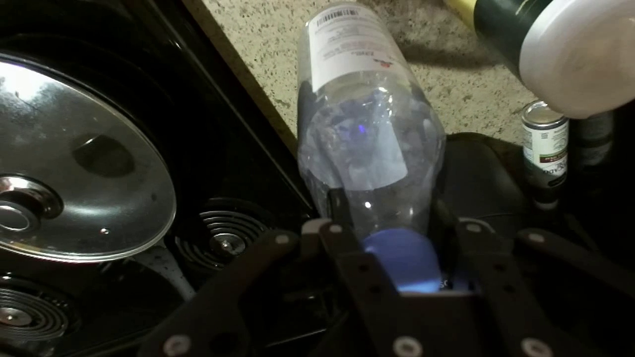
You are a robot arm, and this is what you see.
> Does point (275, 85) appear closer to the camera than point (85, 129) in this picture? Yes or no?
no
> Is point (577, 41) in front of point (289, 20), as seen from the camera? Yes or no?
yes
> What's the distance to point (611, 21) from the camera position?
approximately 7.9 inches
